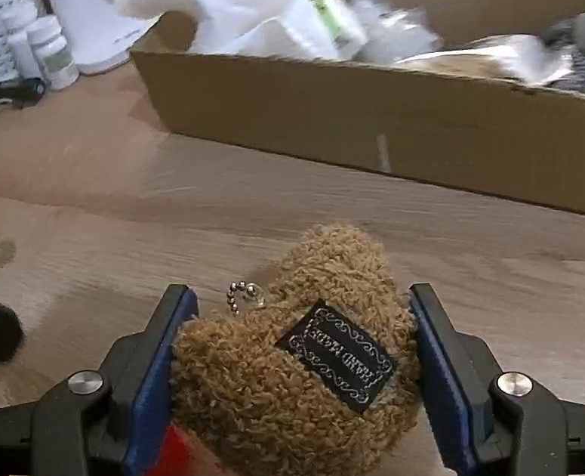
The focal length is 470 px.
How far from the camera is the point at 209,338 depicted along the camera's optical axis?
0.100 m

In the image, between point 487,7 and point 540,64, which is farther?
point 487,7

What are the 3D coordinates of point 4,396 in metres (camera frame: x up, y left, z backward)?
(-0.078, 0.132, -0.178)

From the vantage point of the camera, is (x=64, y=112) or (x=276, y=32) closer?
(x=276, y=32)

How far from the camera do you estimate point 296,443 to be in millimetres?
88

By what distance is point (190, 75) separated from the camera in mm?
225

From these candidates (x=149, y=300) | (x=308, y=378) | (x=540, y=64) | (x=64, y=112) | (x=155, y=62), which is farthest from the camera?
(x=64, y=112)

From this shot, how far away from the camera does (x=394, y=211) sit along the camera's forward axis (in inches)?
8.45

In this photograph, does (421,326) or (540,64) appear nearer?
(421,326)

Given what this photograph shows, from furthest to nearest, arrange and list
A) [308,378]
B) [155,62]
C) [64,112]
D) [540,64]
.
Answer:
[64,112]
[155,62]
[540,64]
[308,378]

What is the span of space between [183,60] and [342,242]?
144 mm

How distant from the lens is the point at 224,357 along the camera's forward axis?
0.096 metres

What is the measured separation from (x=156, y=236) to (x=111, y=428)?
0.535ft

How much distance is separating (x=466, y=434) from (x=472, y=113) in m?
0.134

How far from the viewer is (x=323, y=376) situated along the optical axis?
0.316ft

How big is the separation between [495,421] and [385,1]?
0.861ft

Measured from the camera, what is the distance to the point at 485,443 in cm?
7.1

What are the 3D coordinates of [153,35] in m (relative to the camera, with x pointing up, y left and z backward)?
(0.117, 0.083, -0.247)

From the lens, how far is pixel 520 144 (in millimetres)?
172

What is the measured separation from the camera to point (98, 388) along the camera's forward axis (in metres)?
0.079

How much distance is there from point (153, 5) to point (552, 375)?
26.3 centimetres

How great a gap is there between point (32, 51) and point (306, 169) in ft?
0.938

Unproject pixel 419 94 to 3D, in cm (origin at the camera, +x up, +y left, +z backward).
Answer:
(5.6, -5.1, -17.4)
